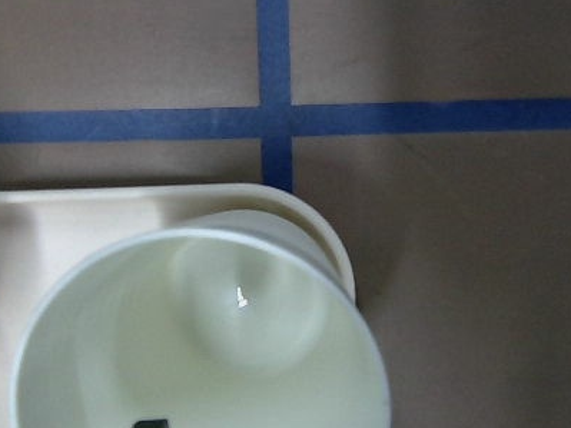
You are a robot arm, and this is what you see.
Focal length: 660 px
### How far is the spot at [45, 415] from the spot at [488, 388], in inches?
5.6 inches

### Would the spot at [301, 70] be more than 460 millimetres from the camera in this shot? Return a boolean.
False

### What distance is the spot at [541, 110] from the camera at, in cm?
20.5 centimetres

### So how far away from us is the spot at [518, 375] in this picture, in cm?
22.0 centimetres

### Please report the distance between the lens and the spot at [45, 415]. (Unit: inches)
5.9 inches

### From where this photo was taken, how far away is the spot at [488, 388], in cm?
22.2 centimetres

